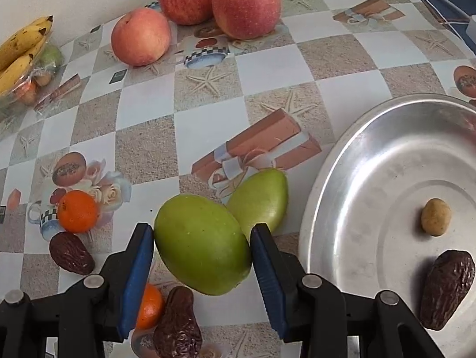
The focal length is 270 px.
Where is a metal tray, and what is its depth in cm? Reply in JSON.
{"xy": [415, 149], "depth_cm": 16.4}
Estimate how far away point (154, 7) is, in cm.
36.7
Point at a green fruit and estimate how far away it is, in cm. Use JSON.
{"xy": [201, 243], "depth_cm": 10.4}
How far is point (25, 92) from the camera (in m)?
0.337
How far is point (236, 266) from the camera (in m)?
0.105
